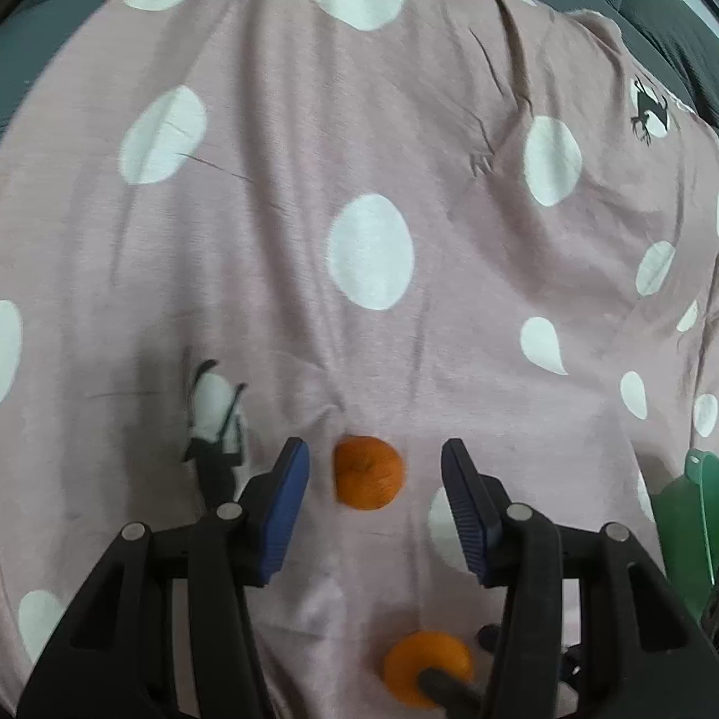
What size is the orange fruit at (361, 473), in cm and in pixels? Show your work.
True size ≈ 3.7 cm
Edge pixels: (334, 473), (404, 473)
Size in pixels = 404 - 334 = 70 px
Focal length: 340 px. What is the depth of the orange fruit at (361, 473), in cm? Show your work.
Depth = focal length · true size / size in pixels = 340 · 3.7 / 70 = 18.0 cm
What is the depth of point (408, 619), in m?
0.149
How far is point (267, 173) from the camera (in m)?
0.149
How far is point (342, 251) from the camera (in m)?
0.191
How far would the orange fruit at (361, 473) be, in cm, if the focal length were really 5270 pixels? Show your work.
Depth = focal length · true size / size in pixels = 5270 · 3.7 / 70 = 278.6 cm
